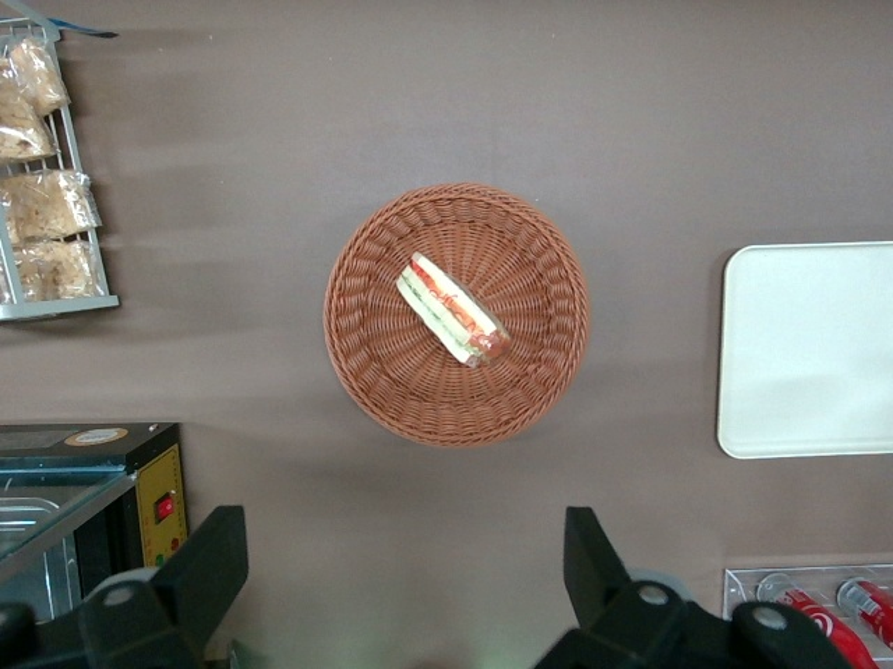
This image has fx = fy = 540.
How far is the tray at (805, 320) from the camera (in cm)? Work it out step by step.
Physical size ~ 25.2 cm
Opposite edges: (805, 245), (805, 455)
Size in pixels = 455 - 245 = 210 px
Depth = focal length * physical size / size in pixels = 540 * 25.2 / 210 = 64.8 cm
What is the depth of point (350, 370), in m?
0.58
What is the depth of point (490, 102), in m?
0.59
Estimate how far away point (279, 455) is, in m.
0.65
